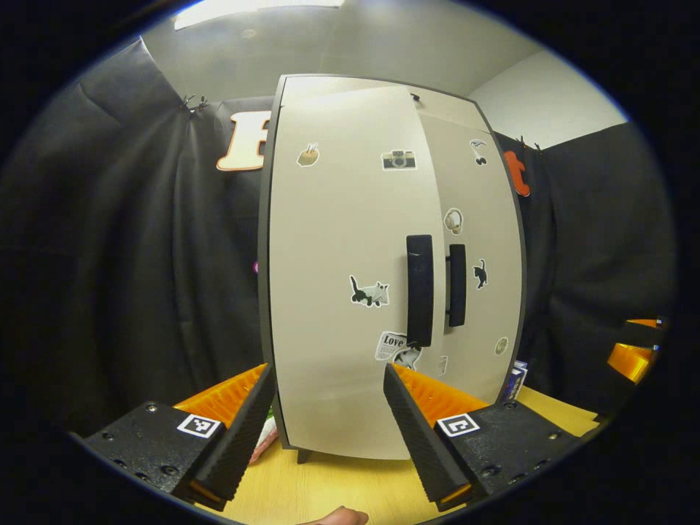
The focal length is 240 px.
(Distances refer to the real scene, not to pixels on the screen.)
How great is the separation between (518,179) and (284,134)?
0.972 metres

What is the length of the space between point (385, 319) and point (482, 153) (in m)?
0.431

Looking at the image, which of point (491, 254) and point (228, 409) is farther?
point (491, 254)

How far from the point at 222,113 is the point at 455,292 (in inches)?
40.30

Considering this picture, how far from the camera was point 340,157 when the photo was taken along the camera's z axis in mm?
330

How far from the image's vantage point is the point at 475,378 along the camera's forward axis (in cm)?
36.9

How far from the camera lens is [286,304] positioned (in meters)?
0.328

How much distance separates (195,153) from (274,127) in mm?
530

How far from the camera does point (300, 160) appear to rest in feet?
1.110

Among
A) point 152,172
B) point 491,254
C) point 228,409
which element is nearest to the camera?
point 228,409

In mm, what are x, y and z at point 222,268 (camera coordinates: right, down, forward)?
(-399, 21, 651)

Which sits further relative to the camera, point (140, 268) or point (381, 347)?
point (140, 268)

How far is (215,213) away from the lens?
2.120 ft

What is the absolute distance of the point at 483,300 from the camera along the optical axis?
373 mm

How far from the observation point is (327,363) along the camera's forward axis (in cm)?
32.4

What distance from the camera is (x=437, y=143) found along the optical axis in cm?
37.9

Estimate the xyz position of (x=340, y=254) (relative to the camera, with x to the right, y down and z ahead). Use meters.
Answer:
(-0.013, -0.012, 0.330)
